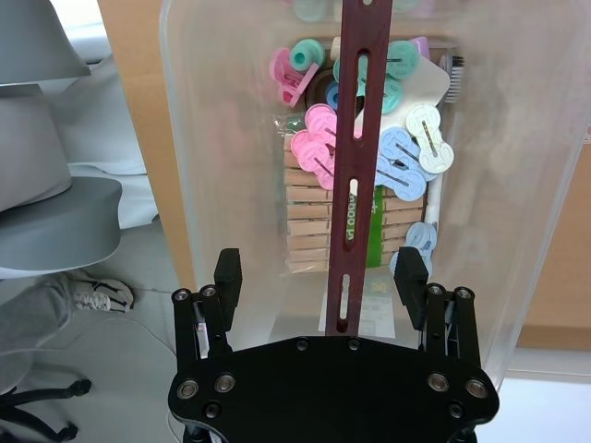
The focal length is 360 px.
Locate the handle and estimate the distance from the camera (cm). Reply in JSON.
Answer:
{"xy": [353, 166], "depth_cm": 15.1}

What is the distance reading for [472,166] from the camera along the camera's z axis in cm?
30.7

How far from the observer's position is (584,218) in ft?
1.02

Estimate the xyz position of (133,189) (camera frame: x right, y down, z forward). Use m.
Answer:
(-0.250, -0.051, 0.563)

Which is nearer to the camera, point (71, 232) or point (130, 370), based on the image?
point (71, 232)

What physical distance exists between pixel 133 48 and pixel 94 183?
0.19 m

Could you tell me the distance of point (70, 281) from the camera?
3.675 ft

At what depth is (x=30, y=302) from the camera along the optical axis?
0.97 m

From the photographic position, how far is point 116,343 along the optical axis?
1.33m

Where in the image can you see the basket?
[199, 138]

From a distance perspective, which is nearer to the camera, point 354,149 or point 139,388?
point 354,149

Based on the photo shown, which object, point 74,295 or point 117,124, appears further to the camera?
point 74,295

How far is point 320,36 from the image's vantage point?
0.872ft

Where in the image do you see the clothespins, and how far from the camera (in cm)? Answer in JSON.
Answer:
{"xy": [319, 142], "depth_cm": 26.0}

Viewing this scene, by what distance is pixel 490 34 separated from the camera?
249 millimetres

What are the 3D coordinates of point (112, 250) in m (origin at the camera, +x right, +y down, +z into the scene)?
(-0.222, 0.035, 0.441)

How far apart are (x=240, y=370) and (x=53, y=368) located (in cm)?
175.5

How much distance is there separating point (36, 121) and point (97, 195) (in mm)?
96

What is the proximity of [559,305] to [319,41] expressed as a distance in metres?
0.33

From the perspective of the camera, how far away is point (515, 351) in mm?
378
